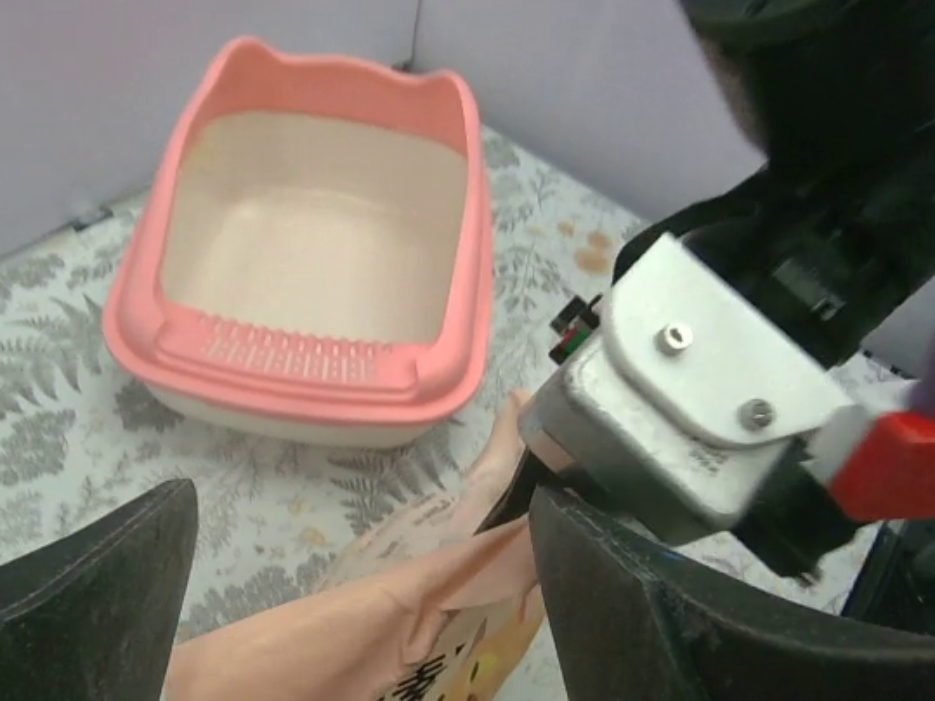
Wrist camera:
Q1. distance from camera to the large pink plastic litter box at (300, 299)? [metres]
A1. 0.628 m.

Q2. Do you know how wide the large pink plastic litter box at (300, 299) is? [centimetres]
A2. 27.0 cm.

